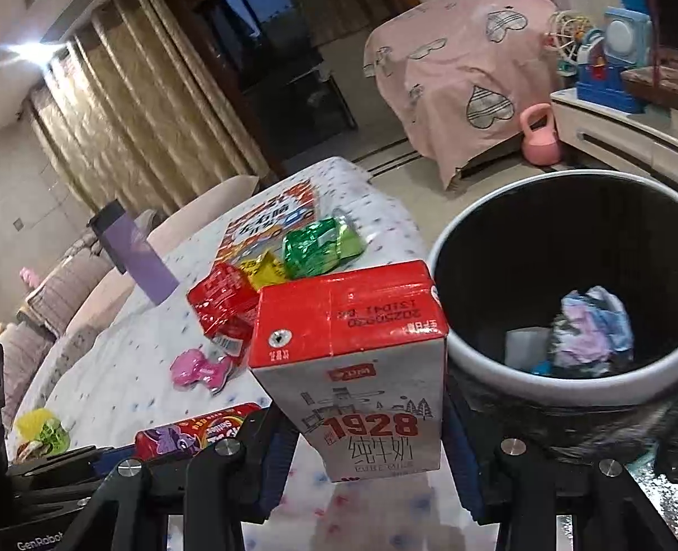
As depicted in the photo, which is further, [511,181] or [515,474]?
[511,181]

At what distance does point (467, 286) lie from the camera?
24.8 cm

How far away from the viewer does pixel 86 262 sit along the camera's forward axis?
2.084 m

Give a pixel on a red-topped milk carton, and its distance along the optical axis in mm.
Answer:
(360, 367), 82 mm

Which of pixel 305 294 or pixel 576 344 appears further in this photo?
pixel 576 344

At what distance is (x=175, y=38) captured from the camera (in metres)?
1.700

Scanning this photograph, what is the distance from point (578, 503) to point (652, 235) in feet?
0.786

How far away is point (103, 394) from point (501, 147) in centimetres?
159.4

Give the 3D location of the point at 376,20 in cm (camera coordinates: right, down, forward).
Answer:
(31.9, -259.6, 277.9)

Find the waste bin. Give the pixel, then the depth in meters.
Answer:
(572,390), 0.114 meters

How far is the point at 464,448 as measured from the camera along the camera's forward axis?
0.249 ft

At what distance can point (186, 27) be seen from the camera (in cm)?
175.4

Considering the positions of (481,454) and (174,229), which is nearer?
(481,454)

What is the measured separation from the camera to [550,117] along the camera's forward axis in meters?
1.132

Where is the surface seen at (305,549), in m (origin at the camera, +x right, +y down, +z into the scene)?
(-0.021, 0.145, 0.140)

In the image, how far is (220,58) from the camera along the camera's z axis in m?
1.999

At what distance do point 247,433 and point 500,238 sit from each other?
25.1 centimetres

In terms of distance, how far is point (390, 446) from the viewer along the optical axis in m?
0.109

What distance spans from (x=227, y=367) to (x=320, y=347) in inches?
9.57
